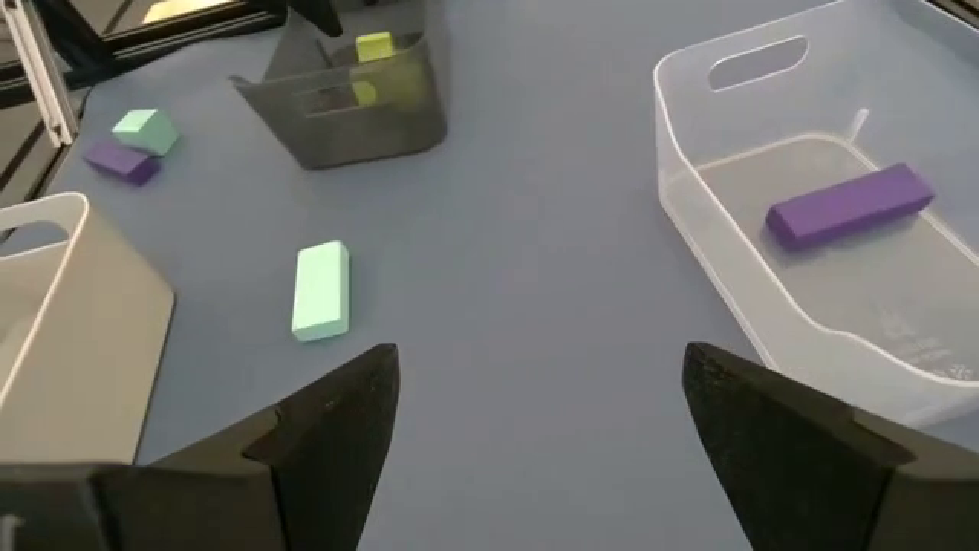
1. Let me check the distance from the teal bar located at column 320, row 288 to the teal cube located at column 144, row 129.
The distance from the teal bar located at column 320, row 288 to the teal cube is 26.8 centimetres.
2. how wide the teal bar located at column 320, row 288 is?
To fit around the teal bar located at column 320, row 288, the fingers should spread 3.2 centimetres.
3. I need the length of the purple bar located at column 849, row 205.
Tip to tip, the purple bar located at column 849, row 205 measures about 7.8 centimetres.
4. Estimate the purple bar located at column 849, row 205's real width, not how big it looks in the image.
For the purple bar located at column 849, row 205, the width is 2.8 centimetres.
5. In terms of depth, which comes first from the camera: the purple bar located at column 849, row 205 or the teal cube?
In this photo, of the purple bar located at column 849, row 205 and the teal cube, the one closer to the camera is the purple bar.
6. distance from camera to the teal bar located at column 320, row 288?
The z-distance from the camera to the teal bar located at column 320, row 288 is 28.8 centimetres.
